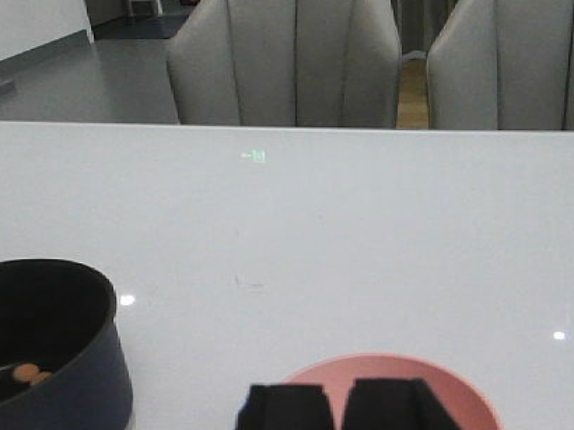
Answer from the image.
Prompt: Is the pink bowl located at column 469, row 412 at a shallower depth than pixel column 244, row 42?
Response: yep

Prompt: Need depth of pixel column 77, row 422 from the camera.
Response: 15.5 in, roughly.

Prompt: Which of the two, pixel column 244, row 95 or pixel column 521, row 240, is further from the camera?
Response: Pixel column 244, row 95.

Prompt: Estimate the distance that separates pixel column 244, row 42 and the pink bowl located at column 469, row 412.
Response: My estimate is 45.4 in.

